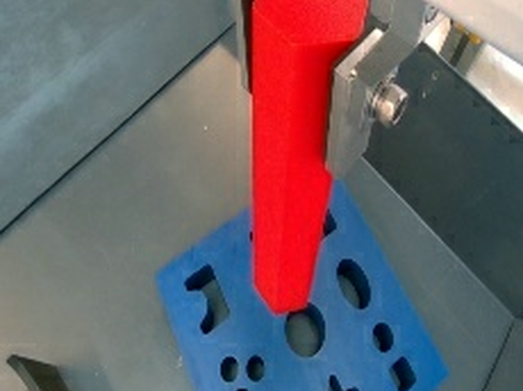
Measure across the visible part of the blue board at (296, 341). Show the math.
Real span ~ 23.5 cm
Edge pixels: (192, 378), (409, 302)
Apparent span = sqrt((409 - 192)**2 + (378 - 302)**2) = 230 px
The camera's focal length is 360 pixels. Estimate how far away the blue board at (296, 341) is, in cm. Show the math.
Distance = focal length * real span / apparent span = 360 * 23.5 / 230 = 36.8 cm
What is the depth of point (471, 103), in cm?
37.5
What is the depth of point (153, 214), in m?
0.461
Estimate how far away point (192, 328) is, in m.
0.367
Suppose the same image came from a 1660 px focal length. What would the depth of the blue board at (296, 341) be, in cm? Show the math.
Distance = focal length * real span / apparent span = 1660 * 23.5 / 230 = 169.6 cm
